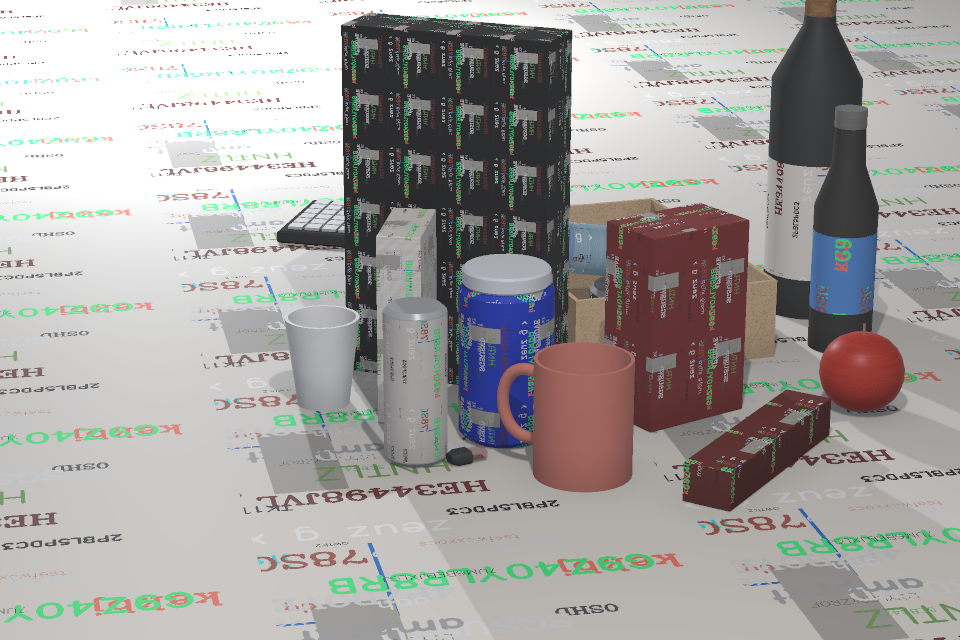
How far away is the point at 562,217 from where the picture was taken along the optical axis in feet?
6.903

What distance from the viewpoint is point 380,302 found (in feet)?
6.631

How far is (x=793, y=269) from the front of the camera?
91.25 inches

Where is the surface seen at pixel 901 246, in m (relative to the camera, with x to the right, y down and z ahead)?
(0.457, -0.080, 2.567)

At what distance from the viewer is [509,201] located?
6.809ft

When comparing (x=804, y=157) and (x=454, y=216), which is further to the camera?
(x=804, y=157)

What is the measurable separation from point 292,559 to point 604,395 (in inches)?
11.33

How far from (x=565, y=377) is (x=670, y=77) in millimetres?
1527

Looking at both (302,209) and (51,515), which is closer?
(51,515)

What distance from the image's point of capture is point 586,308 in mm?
2147

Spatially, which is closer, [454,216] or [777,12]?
[454,216]

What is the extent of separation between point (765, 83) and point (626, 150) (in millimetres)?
433

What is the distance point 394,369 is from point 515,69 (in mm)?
292

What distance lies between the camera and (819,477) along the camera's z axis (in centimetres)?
194.4

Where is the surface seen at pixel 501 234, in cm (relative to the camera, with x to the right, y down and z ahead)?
(1.9, -7.5, 208.8)

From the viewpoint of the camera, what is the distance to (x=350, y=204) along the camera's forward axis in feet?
7.010

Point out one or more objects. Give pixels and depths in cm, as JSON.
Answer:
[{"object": "box", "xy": [679, 310], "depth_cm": 202.0}, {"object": "jar", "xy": [500, 341], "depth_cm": 196.7}]

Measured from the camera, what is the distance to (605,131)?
10.005 feet
